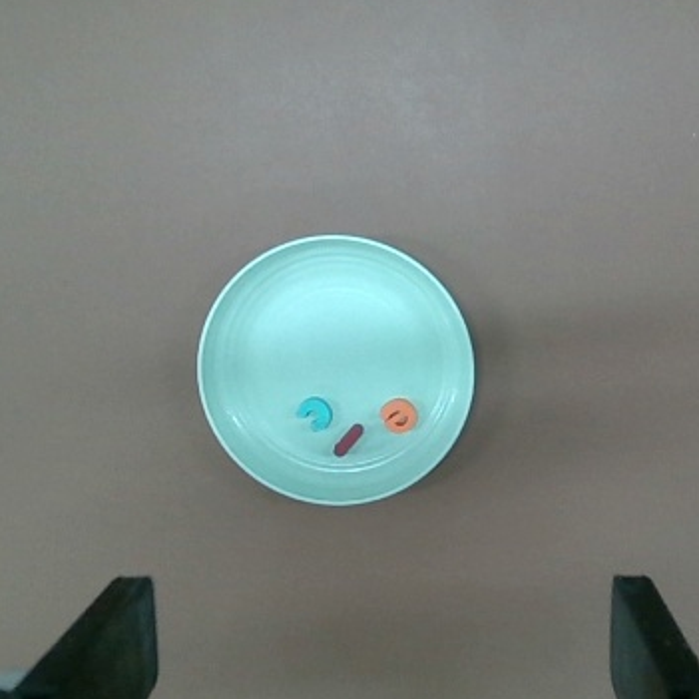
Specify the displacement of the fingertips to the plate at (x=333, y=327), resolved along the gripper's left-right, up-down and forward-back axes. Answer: 6.4 centimeters left, then 0.8 centimeters up, then 40.6 centimeters forward.
